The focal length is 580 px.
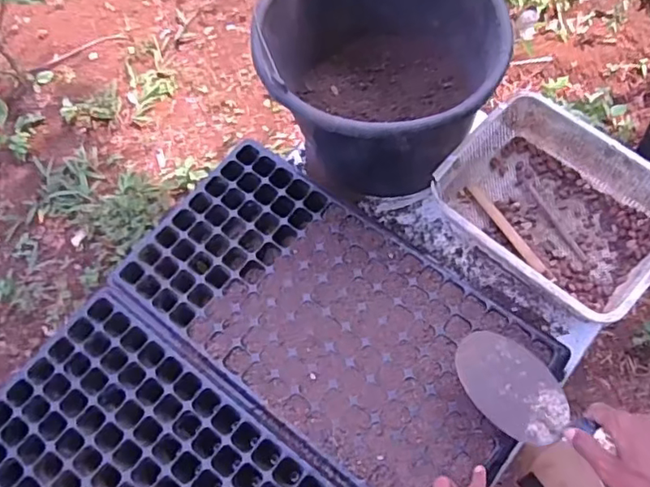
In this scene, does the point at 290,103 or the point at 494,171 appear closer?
the point at 290,103

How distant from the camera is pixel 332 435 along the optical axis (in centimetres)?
66.7

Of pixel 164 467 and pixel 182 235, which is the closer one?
pixel 164 467

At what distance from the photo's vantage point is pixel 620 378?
133.3 cm

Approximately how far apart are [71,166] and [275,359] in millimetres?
1312

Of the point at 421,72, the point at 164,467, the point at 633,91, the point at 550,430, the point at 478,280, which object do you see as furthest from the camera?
the point at 633,91

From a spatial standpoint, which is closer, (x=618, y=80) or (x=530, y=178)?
(x=530, y=178)

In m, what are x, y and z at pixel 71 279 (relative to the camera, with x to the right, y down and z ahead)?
(-0.628, 0.090, 1.532)

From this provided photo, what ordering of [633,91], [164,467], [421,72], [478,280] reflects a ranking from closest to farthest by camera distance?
[164,467], [478,280], [421,72], [633,91]

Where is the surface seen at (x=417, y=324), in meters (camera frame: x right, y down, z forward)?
(0.114, 0.099, 0.703)

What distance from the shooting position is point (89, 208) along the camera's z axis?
169.9 cm

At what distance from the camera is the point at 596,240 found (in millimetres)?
747

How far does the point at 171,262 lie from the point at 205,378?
168 millimetres

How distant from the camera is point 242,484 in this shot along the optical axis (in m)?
0.669

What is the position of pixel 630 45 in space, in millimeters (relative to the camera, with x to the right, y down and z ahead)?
(895, -582, 1611)

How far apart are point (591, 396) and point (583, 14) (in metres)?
1.149

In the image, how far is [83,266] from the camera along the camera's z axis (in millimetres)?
1546

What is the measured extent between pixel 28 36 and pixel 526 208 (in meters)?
1.879

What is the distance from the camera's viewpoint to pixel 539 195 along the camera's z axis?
782mm

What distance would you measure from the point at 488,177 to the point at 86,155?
1369 mm

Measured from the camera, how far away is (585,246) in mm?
746

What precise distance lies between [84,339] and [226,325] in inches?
7.03

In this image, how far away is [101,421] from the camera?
2.365ft
